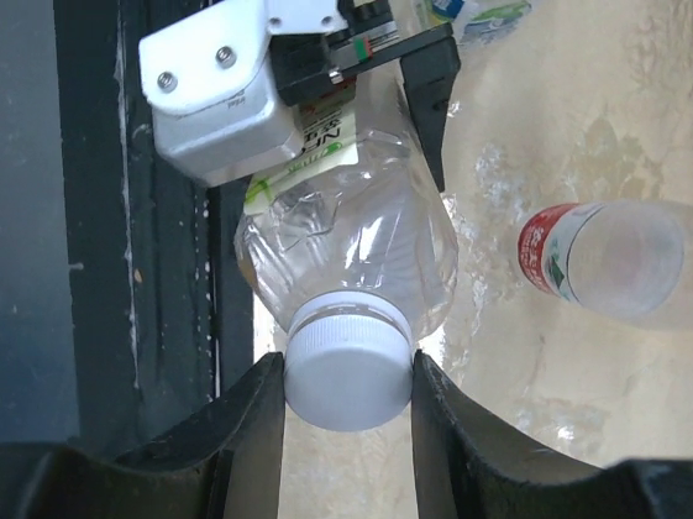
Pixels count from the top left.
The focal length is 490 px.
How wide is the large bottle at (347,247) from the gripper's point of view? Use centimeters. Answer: 7.9
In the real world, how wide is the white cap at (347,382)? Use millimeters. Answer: 35
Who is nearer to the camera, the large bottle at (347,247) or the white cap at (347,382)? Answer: white cap
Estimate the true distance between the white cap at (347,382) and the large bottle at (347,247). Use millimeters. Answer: 48
